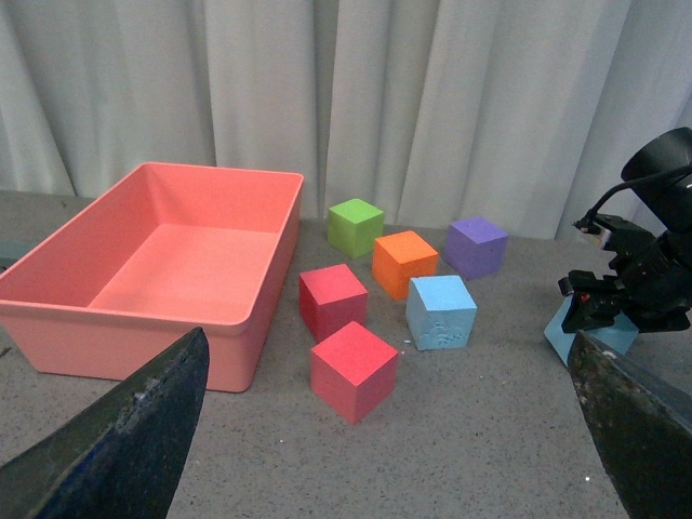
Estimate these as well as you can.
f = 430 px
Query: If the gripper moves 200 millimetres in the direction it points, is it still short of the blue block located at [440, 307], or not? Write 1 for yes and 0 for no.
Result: 1
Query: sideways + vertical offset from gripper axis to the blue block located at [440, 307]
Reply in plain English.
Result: The sideways and vertical offset from the gripper's axis to the blue block located at [440, 307] is 93 millimetres right and 199 millimetres down.
